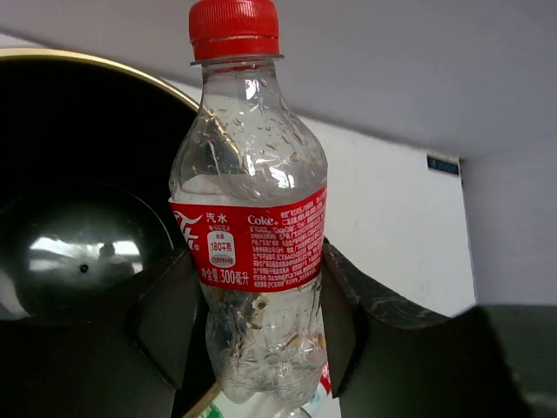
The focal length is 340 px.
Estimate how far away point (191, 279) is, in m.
0.126
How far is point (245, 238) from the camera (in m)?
0.113
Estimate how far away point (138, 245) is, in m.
0.406
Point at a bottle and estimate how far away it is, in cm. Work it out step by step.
Location: (248, 182)
Opposite edges: (170, 203), (324, 203)
Size in pixels = 324 - 170 = 154 px
Physical size ≈ 5.4 cm
Depth = focal length * physical size / size in pixels = 340 * 5.4 / 154 = 11.9 cm
